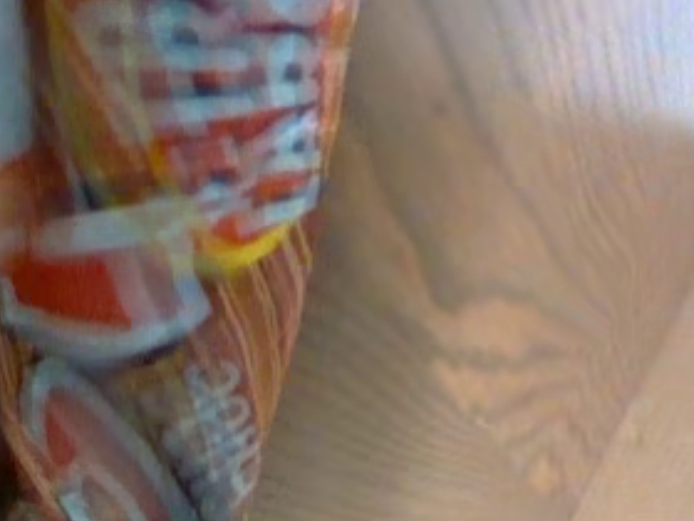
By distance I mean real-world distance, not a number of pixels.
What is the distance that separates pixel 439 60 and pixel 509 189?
7.5 centimetres

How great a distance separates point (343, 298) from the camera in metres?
0.177

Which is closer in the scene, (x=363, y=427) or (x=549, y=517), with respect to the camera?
(x=363, y=427)

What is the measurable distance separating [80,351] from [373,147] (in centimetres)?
9.9

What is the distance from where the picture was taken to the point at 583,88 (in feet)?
0.860

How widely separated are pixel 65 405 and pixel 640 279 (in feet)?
1.493

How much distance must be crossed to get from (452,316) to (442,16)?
9.9 centimetres

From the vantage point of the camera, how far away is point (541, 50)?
222 millimetres

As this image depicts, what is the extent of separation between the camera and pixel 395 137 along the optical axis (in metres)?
0.169

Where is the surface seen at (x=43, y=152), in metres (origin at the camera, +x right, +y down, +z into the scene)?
(-0.028, -0.010, 0.072)

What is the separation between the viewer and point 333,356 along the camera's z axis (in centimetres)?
18.3

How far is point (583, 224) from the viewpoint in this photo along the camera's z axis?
330mm

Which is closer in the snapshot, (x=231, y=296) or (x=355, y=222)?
(x=231, y=296)

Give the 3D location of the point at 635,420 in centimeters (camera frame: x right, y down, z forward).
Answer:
(22.3, 12.9, 69.7)

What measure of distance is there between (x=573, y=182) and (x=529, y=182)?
48 mm

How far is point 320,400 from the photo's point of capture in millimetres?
187

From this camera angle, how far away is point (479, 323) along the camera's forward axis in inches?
10.51

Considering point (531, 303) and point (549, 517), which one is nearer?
point (531, 303)

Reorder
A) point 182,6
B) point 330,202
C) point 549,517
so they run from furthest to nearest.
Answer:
point 549,517 → point 330,202 → point 182,6

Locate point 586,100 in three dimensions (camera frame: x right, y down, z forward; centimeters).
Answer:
(7.0, -4.8, 27.0)

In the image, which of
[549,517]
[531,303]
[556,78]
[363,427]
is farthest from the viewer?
[549,517]

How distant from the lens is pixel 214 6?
73mm
